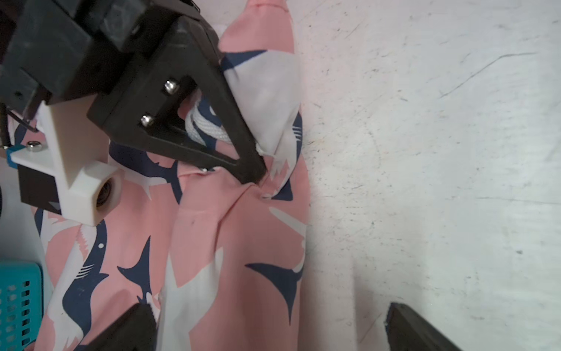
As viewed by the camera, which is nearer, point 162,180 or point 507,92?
point 507,92

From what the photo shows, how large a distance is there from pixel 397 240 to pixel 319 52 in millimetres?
111

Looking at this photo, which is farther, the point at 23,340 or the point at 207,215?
the point at 23,340

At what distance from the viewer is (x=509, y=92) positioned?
4.67 inches

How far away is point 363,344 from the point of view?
5.50 inches

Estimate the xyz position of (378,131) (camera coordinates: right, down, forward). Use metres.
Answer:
(0.054, -0.023, 0.141)

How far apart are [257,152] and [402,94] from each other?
3.24 inches

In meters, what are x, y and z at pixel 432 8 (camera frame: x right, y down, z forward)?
(0.077, -0.080, 0.132)

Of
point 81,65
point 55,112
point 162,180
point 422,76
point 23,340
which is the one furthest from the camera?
point 23,340

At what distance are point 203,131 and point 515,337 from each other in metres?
0.170

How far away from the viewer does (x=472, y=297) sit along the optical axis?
121 mm

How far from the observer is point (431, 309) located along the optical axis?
0.127 meters

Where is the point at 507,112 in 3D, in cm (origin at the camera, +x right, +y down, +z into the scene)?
(10.2, -2.6, 11.9)

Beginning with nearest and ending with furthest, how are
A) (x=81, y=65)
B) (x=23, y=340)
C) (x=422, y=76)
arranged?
(x=81, y=65) → (x=422, y=76) → (x=23, y=340)

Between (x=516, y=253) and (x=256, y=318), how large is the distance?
118mm

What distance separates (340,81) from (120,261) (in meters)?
0.215

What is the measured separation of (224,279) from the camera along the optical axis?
105mm

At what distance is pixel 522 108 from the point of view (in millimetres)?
117

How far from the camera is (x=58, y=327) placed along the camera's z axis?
0.218m

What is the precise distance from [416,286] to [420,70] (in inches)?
4.09

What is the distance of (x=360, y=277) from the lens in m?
0.142

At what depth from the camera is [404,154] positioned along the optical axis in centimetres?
13.5
